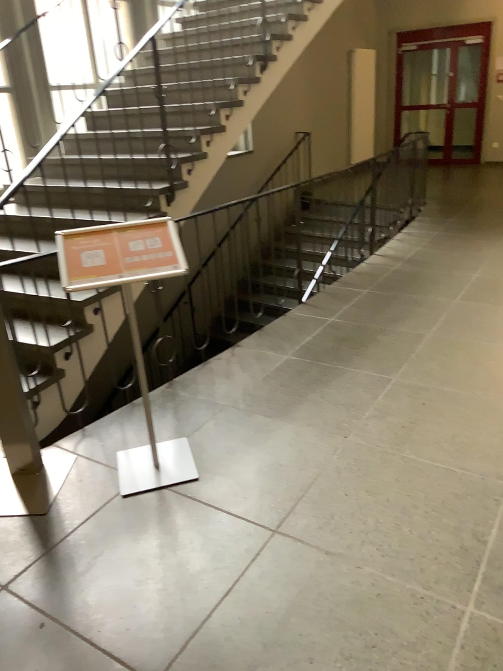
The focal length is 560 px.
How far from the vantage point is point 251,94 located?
15.0 ft

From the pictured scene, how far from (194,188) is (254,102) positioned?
1.11 metres

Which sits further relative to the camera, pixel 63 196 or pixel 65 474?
pixel 63 196

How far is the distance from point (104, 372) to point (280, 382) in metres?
1.04

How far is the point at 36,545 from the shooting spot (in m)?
2.07

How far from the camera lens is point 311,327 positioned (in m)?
3.82

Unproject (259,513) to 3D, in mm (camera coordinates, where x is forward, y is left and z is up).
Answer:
(2156, -35, -720)

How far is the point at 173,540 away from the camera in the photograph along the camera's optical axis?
6.72ft

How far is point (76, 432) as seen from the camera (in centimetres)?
280

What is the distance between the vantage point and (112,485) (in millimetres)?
2375

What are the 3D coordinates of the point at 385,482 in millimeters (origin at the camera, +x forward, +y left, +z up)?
(2277, -553, -632)

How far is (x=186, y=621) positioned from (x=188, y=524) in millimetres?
431

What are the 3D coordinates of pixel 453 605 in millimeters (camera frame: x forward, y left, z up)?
(1704, -623, -851)

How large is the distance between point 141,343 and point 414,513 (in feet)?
5.51

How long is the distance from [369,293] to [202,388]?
1.85 metres

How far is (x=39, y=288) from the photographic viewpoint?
2652 mm

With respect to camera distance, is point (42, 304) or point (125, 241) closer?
point (125, 241)

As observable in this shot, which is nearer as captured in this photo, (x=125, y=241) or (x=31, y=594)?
(x=31, y=594)

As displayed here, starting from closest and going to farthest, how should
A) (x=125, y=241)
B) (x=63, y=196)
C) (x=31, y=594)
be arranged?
(x=31, y=594) → (x=125, y=241) → (x=63, y=196)

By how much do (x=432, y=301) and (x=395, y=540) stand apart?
2.50m

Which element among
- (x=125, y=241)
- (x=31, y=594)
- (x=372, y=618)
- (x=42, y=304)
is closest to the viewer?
(x=372, y=618)

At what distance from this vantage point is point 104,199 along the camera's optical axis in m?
4.14

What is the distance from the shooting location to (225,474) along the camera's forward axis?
240 cm
